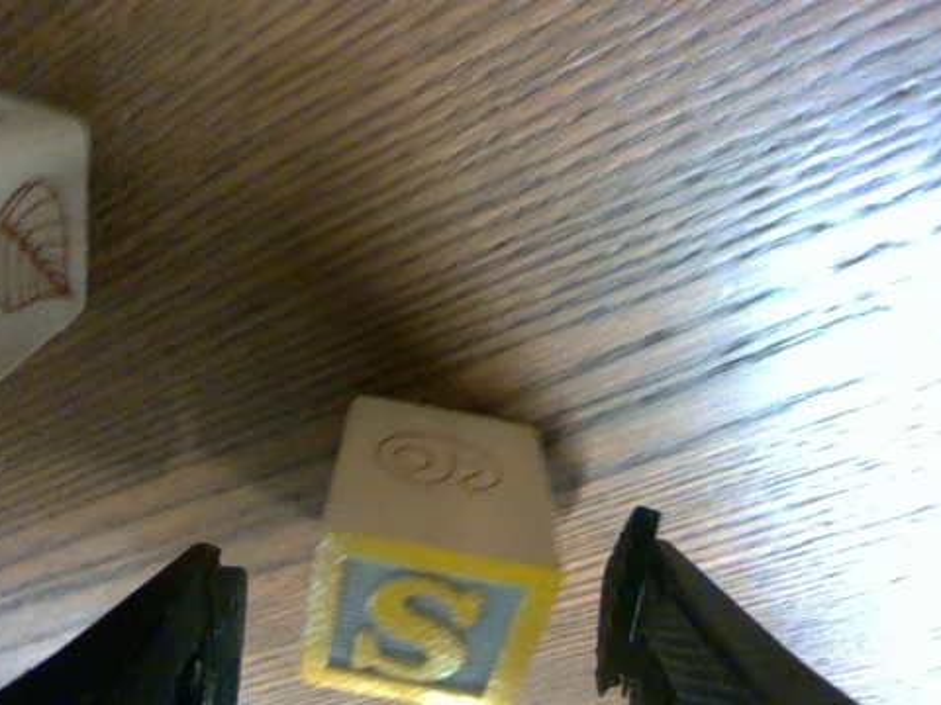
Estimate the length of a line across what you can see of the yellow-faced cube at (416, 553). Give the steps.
Actual size ~ 2.8 cm
Edges: (325, 538), (559, 579)
Apparent size = sqrt((559 - 325)**2 + (579 - 538)**2) = 238 px
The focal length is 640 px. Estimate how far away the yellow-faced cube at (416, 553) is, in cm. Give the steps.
Depth = focal length * actual size / apparent size = 640 * 2.8 / 238 = 7.5 cm
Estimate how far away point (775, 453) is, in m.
0.102
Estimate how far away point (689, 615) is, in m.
0.074
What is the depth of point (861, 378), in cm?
9.5
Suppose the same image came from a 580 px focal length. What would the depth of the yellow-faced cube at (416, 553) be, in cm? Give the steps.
Depth = focal length * actual size / apparent size = 580 * 2.8 / 238 = 6.8 cm
